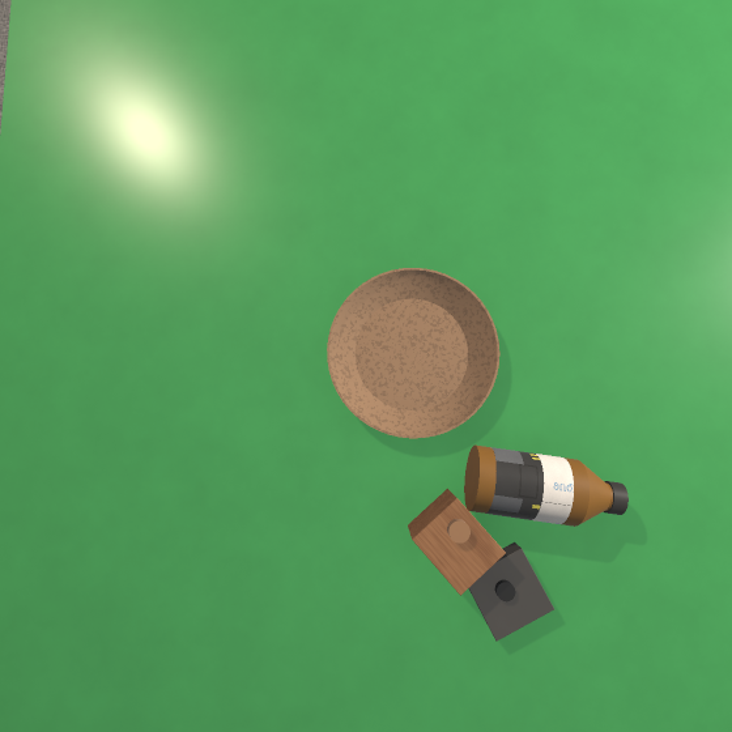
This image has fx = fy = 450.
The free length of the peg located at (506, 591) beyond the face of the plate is 0.6 centimeters.
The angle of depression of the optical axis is 83°.
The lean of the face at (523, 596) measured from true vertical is 90°.
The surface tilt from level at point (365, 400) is 32°.
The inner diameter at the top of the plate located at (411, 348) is 17.2 centimeters.
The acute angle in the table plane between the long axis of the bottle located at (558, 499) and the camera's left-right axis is 8°.
